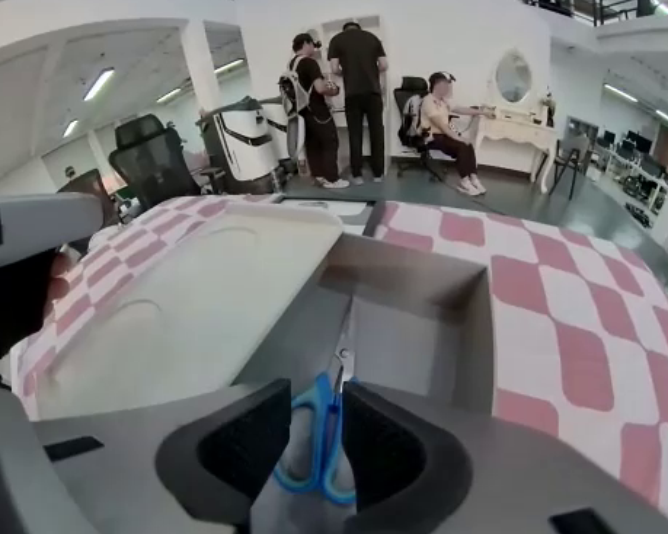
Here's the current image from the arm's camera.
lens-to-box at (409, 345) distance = 18 cm
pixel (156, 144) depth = 116 cm
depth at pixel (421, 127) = 206 cm
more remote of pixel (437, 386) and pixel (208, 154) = pixel (208, 154)
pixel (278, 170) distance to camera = 253 cm
